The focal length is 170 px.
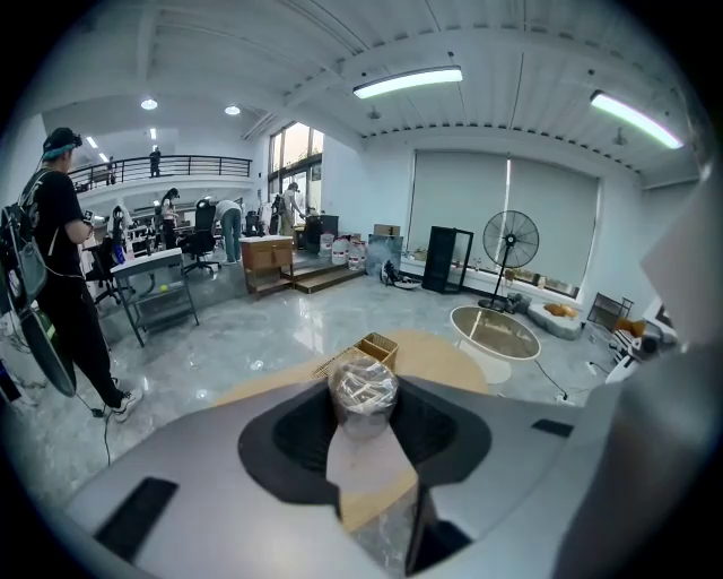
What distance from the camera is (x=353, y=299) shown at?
7.911 ft

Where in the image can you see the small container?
[362, 390]

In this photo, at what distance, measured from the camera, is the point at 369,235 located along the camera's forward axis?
10.910 feet

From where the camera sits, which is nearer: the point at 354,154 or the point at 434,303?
the point at 434,303

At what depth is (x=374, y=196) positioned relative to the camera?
3.623m

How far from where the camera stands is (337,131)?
8.833 ft

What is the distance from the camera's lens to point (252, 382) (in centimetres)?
49.8

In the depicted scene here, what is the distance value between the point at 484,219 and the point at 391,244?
1.873 metres

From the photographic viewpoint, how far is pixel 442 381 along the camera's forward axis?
0.565 m

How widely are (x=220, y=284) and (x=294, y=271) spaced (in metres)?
1.163

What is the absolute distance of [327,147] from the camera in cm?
385.8

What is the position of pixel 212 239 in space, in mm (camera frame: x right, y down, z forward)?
(-2450, -829, 2219)

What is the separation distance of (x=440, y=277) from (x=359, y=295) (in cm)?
143.7

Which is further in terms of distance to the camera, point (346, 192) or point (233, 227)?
point (346, 192)

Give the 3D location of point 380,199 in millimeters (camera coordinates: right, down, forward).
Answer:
(411, -2036, 3582)

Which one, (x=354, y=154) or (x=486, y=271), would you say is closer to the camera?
(x=486, y=271)

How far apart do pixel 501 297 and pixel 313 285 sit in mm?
3283

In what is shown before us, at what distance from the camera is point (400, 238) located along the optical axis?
3311 millimetres
